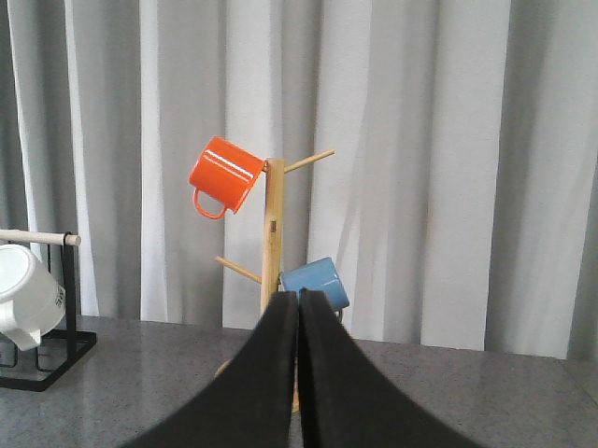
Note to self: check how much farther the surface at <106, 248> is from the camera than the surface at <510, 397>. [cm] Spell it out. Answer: fifteen centimetres
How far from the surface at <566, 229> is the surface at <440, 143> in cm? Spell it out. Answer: twenty-one centimetres
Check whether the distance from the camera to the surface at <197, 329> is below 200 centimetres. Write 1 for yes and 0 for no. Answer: 1
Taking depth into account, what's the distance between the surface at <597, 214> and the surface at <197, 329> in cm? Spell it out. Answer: sixty-one centimetres
